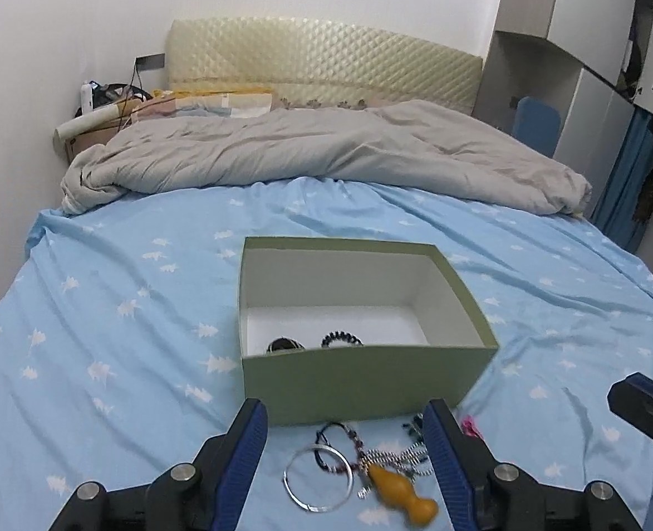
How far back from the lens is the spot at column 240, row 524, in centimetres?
That's 22.3 cm.
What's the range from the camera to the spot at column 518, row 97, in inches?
Around 73.1 in.
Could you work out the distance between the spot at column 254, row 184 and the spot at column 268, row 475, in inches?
It comes to 25.3 in.
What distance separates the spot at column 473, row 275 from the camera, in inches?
Roughly 22.9 in.
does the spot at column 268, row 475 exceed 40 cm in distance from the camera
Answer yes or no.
No
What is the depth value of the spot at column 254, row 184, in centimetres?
Approximately 77.4 cm.
